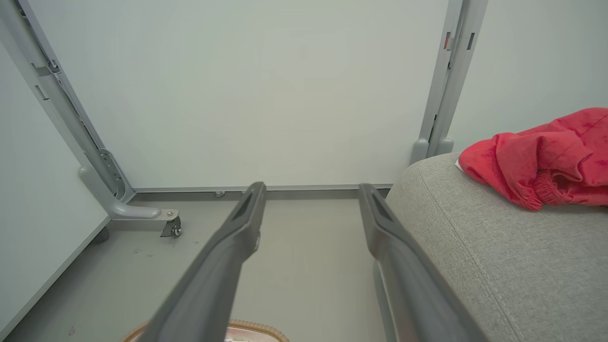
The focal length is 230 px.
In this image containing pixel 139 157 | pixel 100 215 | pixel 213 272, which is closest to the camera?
pixel 213 272

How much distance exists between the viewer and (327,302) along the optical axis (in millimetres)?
537

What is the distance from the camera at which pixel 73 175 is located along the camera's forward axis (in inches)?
23.30

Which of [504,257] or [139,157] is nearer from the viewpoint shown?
[504,257]

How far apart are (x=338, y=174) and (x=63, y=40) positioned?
0.816 m

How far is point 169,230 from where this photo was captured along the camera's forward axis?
0.690 metres

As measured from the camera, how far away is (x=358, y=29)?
1.713ft

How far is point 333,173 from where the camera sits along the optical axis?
74.2cm

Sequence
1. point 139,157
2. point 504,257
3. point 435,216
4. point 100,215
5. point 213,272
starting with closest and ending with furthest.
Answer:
1. point 213,272
2. point 504,257
3. point 435,216
4. point 100,215
5. point 139,157

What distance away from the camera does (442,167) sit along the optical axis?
369mm

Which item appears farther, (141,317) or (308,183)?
(308,183)

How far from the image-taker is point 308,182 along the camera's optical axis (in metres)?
0.770

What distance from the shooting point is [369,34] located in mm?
527

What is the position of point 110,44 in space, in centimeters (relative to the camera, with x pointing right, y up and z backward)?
(-47.5, 31.2, -55.3)

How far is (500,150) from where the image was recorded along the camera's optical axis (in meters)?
0.286

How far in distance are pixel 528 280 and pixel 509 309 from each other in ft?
0.110

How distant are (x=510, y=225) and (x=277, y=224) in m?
0.595

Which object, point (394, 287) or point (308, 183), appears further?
point (308, 183)

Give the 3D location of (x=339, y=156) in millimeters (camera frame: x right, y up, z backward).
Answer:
(110, 43, -707)

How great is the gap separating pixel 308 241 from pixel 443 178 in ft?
1.435

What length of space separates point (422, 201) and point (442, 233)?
0.064 m

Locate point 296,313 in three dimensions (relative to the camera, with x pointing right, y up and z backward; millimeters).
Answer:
(-16, -324, -523)

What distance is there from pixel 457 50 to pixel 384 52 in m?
0.171
